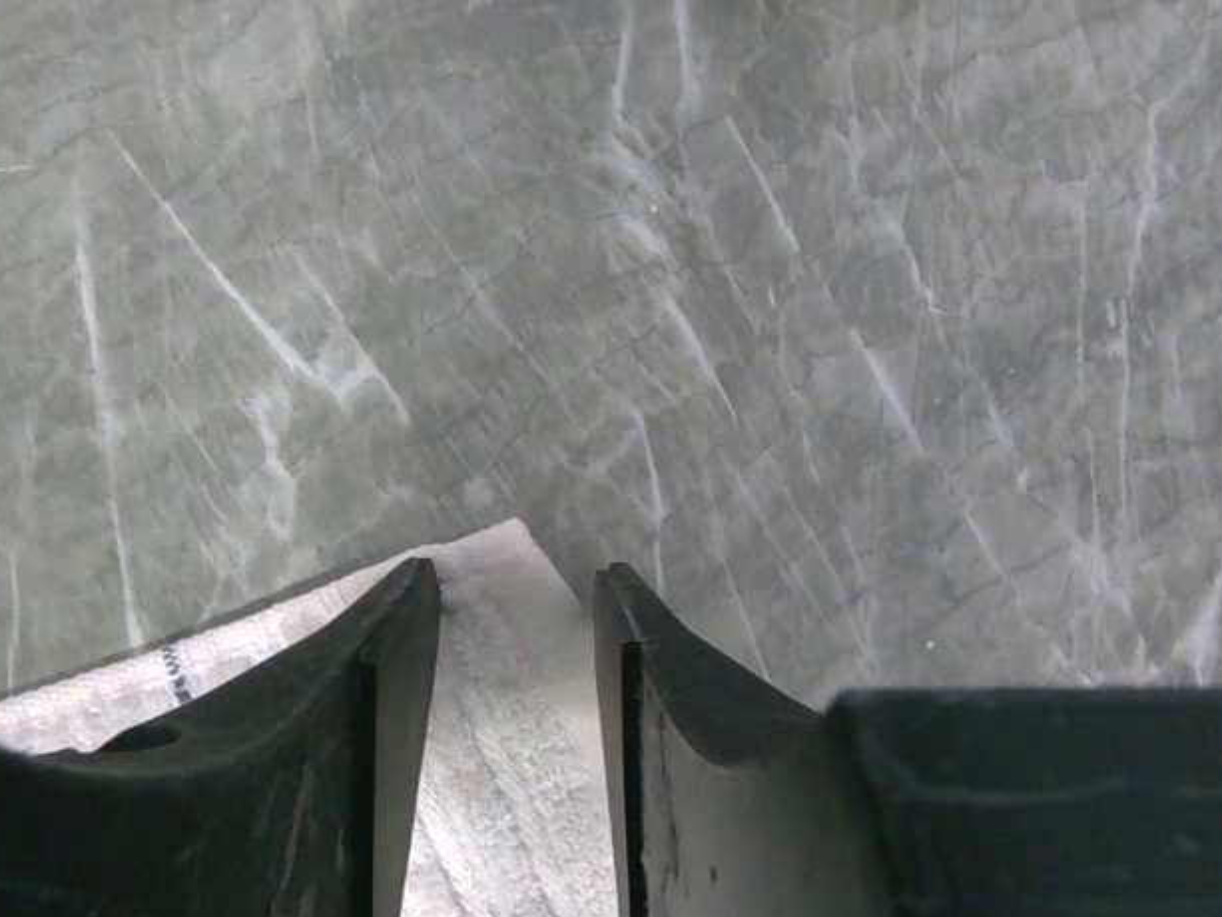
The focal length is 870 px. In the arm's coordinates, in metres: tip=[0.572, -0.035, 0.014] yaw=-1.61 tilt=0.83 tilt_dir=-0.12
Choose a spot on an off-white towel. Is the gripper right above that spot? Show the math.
Off-white towel: pixel (511, 858)
Going straight down, the gripper lands at: (513, 577)
Error right in the picture ≈ -0.001 m
Error up in the picture ≈ -0.053 m
Picture right, in the arm's axes = (cos(yaw), sin(yaw)) = (cos(-1.61), sin(-1.61)) = (-0.039, -0.999)
Picture up, in the arm's axes = (-sin(yaw), cos(yaw)) = (0.999, -0.039)
Move = error right · picture right + error up · picture up = -0.001 · (-0.039, -0.999) + (-0.053) · (0.999, -0.039) = (-0.053, 0.003) m
Target = tip + move = (0.572, -0.035) + (-0.053, 0.003) = (0.519, -0.032) m
Distance to move = √((-0.053)² + 0.003²) = 0.053 m
Lined up (within 0.02 m)? 0.053 ≥ 0.02, so no
